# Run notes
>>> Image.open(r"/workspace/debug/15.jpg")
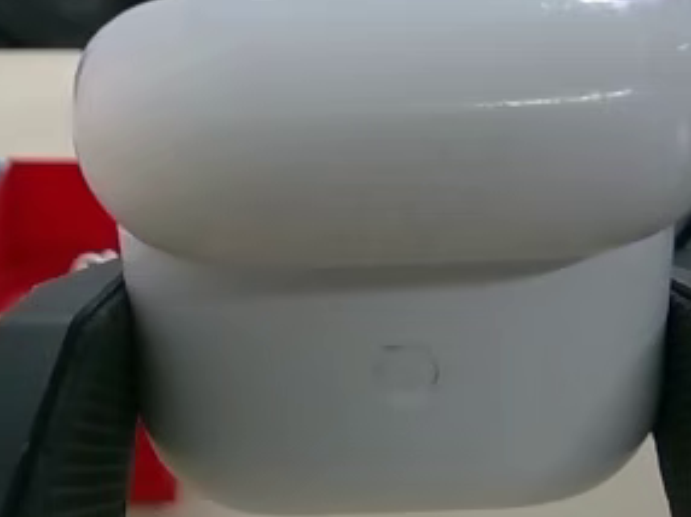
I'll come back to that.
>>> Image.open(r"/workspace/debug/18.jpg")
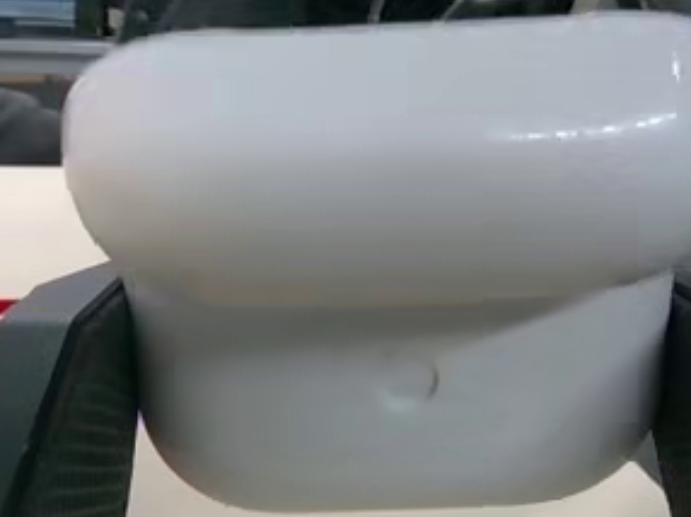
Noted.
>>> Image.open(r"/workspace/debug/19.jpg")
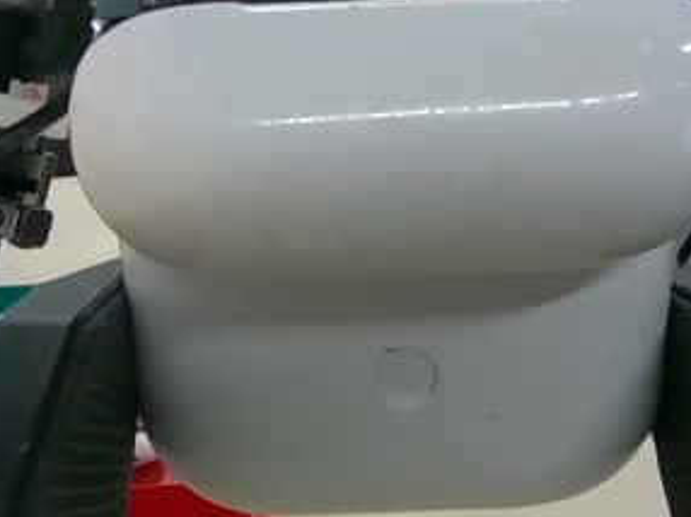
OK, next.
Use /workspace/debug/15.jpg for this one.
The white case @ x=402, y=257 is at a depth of 7.7 cm.
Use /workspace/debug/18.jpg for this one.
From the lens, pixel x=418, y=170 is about 7.0 cm away.
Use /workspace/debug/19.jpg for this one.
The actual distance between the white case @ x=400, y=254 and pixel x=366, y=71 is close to 1.5 cm.
